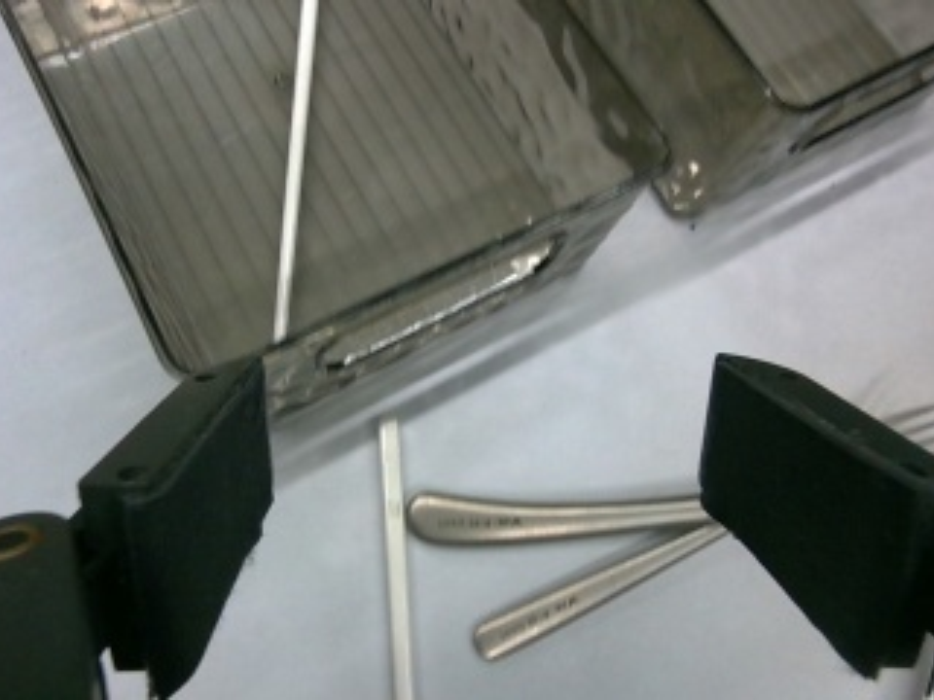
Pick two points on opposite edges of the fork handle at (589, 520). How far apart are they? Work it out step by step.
True size ≈ 10.7 cm
Opposite edges: (409, 518), (704, 522)
Size in pixels = sqrt((704 - 409)^2 + (522 - 518)^2) = 295 px
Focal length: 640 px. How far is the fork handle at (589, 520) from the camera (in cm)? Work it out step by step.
Depth = focal length * true size / size in pixels = 640 * 10.7 / 295 = 23.2 cm
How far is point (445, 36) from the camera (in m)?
0.276
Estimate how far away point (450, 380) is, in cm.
23.9
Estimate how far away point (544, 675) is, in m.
0.215
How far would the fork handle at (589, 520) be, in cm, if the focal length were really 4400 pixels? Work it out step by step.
Depth = focal length * true size / size in pixels = 4400 * 10.7 / 295 = 159.6 cm
